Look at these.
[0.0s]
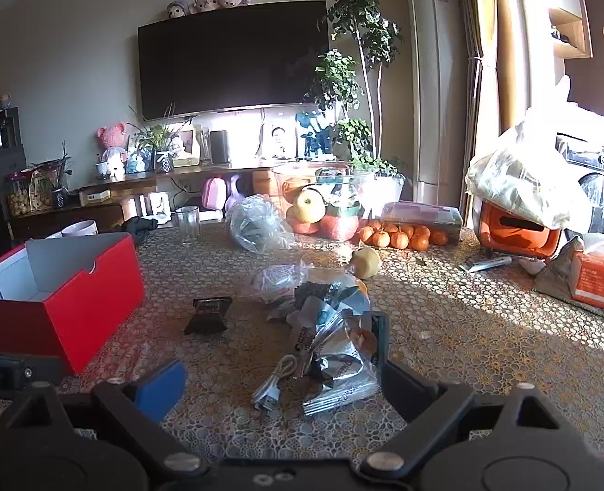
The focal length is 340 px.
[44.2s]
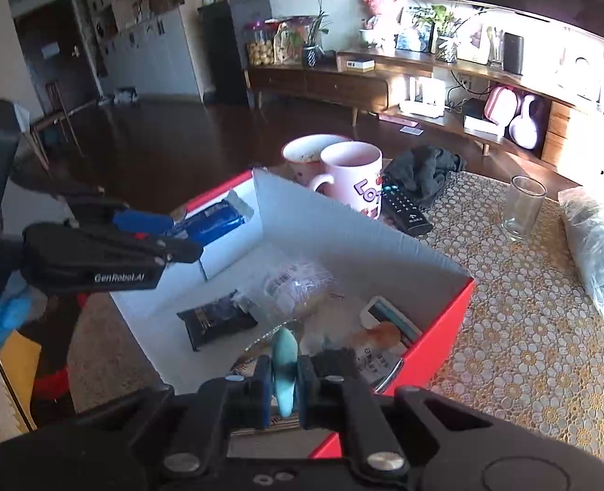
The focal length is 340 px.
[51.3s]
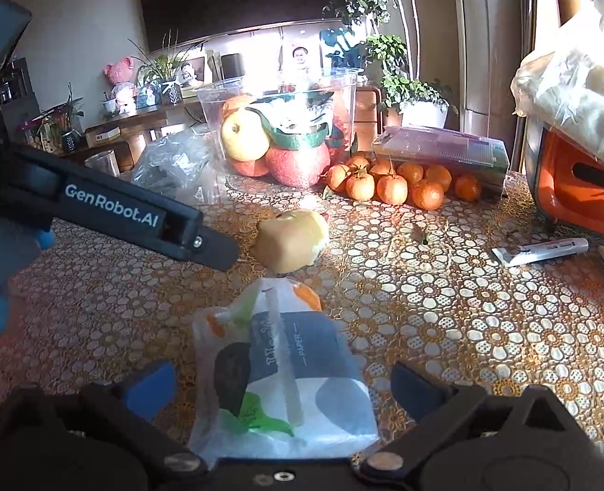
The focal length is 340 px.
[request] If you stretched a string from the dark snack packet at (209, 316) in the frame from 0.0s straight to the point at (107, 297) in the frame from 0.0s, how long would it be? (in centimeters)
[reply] 15.2
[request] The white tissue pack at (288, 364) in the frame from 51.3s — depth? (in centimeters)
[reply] 15.4
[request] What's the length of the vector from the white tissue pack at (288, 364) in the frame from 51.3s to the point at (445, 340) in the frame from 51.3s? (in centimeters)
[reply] 12.3
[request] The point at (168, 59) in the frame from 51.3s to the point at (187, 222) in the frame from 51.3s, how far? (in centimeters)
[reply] 206.8
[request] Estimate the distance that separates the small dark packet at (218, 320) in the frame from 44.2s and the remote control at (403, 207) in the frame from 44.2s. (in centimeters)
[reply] 29.7
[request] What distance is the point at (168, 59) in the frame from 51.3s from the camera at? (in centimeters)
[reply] 171.1
